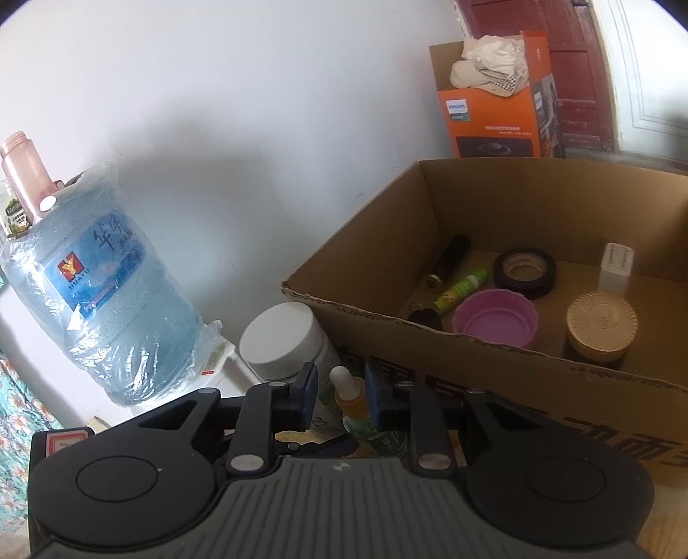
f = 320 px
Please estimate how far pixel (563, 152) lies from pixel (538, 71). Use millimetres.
approximately 478 mm
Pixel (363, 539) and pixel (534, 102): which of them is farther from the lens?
pixel (534, 102)
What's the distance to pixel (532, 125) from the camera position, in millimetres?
approximately 890 mm
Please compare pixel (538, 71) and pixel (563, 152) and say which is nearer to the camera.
pixel (538, 71)
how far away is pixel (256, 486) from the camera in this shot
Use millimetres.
approximately 49 mm
